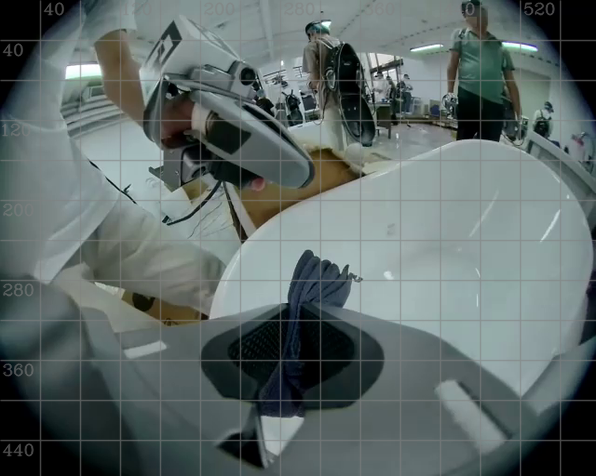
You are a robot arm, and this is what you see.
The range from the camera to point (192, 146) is 3.9 inches.
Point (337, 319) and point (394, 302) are 23.8 inches apart.
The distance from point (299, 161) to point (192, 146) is 4.2 inches.
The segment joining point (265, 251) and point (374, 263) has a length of 19.1 inches.
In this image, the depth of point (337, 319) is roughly 2.9 inches.
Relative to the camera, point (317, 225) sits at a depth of 16.8 inches.
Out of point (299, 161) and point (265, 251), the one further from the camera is point (265, 251).
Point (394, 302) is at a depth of 19.2 inches.
